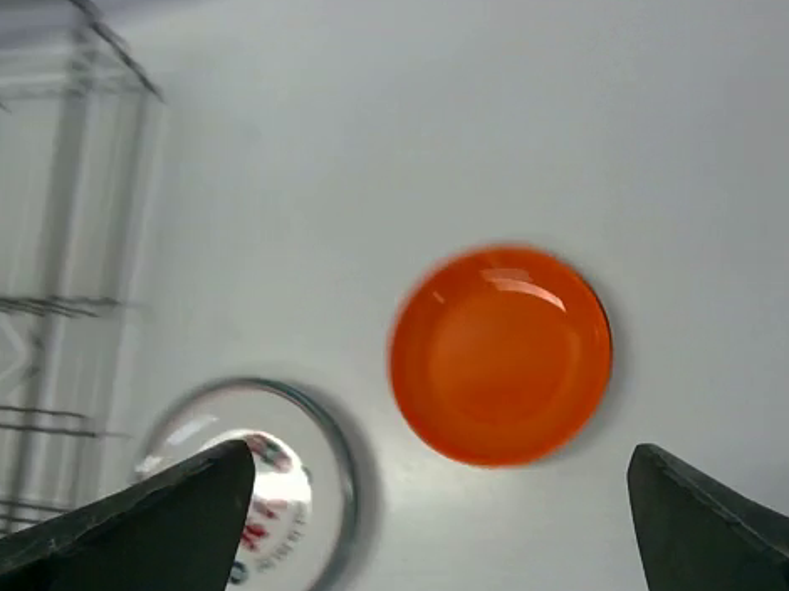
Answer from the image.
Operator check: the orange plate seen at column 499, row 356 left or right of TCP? right
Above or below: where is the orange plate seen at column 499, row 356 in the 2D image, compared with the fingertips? above
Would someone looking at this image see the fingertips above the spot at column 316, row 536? yes
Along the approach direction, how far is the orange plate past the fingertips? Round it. around 0.23 metres
